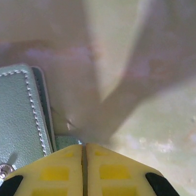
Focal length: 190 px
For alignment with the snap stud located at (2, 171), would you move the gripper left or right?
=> Left
